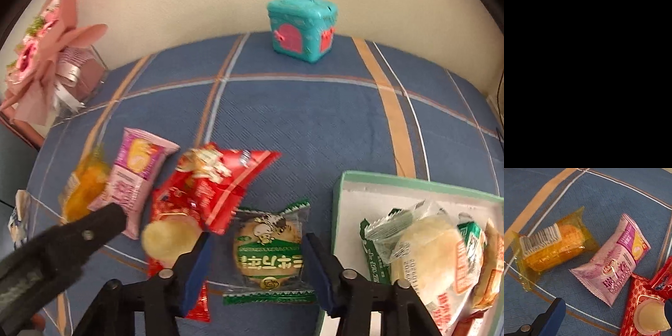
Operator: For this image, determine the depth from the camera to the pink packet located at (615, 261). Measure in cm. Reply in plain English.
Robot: The camera is 14.1 centimetres from the pink packet located at (615, 261).
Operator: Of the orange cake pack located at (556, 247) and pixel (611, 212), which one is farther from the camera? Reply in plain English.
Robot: Pixel (611, 212) is further.
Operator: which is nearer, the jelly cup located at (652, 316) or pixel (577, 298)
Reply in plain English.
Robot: the jelly cup located at (652, 316)
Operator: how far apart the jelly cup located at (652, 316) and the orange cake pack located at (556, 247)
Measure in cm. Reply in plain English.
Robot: About 12.7 centimetres.
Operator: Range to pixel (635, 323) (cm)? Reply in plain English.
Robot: Somewhere near 14.2 centimetres.
